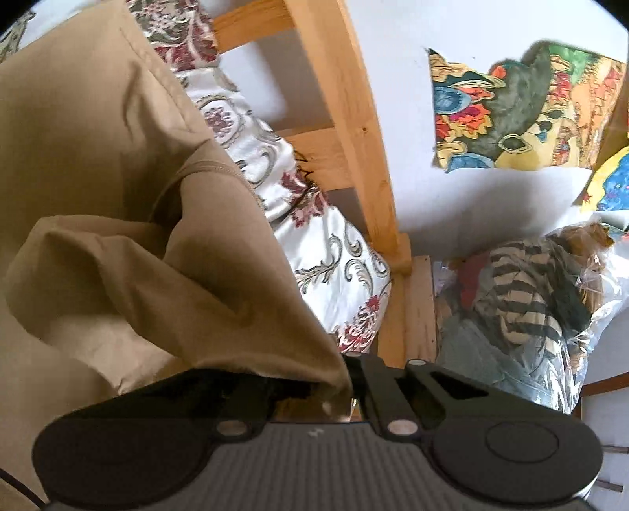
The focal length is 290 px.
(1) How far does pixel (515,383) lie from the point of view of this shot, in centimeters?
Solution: About 39.7 centimeters.
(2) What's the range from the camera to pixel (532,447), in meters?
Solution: That's 0.043 meters.
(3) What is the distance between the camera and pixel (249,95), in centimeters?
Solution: I'd say 32.7 centimeters.
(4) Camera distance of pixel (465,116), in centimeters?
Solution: It's about 37.2 centimeters away.
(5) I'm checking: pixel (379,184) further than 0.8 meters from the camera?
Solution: no
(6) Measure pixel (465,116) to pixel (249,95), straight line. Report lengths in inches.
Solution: ~12.7 inches
